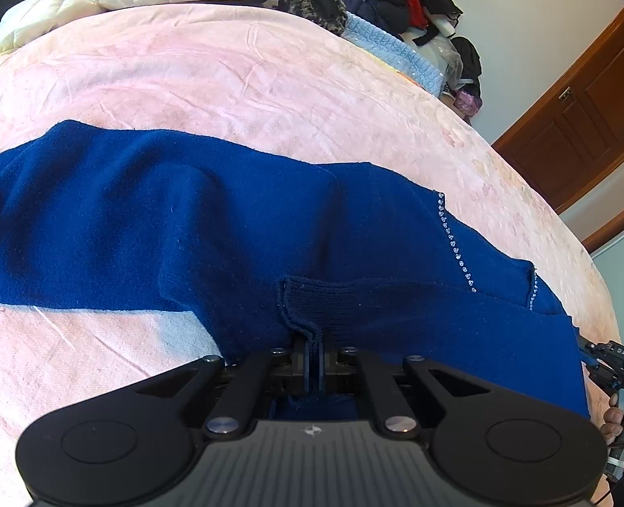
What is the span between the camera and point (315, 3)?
42.3 centimetres

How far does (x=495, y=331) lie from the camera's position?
0.215 m

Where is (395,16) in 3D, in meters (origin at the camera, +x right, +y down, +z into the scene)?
(0.404, -1.154, 1.093)

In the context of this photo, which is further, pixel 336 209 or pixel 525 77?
pixel 525 77

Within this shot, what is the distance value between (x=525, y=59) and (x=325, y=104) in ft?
7.183

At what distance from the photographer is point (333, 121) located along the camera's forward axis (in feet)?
0.891

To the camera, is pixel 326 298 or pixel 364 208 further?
pixel 364 208

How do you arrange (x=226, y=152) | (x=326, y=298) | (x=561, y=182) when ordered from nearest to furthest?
(x=326, y=298), (x=226, y=152), (x=561, y=182)

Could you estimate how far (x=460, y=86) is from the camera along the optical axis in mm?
1509

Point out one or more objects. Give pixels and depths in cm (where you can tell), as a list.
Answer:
- pink bedspread (243,83): 24.2 cm
- ribbed cuff (304,306): 15.4 cm
- navy blue knit sweater (243,237): 16.4 cm
- brown wooden door (579,128)

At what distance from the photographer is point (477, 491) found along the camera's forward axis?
3.4 centimetres

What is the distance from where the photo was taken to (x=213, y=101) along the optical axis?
8.54 inches

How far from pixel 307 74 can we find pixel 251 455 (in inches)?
13.96

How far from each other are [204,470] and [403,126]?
1.233ft

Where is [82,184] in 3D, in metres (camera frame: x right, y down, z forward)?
(-0.131, -0.040, 0.133)

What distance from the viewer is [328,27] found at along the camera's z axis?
458 mm

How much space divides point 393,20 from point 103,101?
1490mm

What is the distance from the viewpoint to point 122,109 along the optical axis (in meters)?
0.176
